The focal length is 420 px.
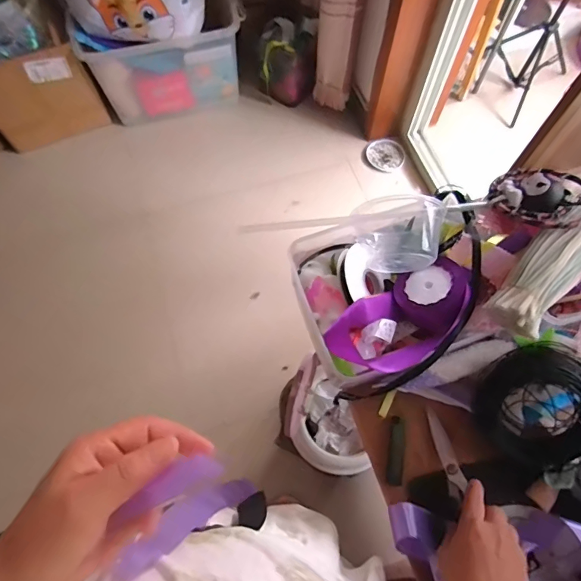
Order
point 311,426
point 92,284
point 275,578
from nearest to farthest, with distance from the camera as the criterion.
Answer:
point 275,578
point 311,426
point 92,284

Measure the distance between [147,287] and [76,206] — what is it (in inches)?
16.95

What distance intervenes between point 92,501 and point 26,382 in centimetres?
168.6

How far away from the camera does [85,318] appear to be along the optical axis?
1.75m

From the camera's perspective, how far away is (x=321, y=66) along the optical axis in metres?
1.46

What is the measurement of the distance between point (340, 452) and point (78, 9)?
1.51 meters

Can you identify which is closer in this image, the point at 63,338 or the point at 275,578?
the point at 275,578

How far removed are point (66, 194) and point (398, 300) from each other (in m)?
1.62

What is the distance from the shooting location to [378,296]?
0.50 metres

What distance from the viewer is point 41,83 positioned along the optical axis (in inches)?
54.91

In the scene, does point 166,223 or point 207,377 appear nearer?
point 207,377

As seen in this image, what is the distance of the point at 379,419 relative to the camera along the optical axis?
1.791ft

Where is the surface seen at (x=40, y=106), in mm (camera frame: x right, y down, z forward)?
(-880, -649, 1462)

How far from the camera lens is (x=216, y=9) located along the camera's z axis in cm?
170.8

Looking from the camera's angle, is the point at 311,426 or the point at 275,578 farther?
the point at 311,426

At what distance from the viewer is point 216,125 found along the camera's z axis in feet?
5.49

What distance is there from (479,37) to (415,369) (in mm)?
1401

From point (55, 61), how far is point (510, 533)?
1.69 meters

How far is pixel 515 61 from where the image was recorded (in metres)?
1.67

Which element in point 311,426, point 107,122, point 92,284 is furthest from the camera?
point 92,284

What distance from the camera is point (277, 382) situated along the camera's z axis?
1.22 m

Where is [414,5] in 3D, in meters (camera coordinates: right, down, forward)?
(0.344, -0.790, 1.151)

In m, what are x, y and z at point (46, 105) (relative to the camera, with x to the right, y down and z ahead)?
(-0.862, -0.655, 1.467)
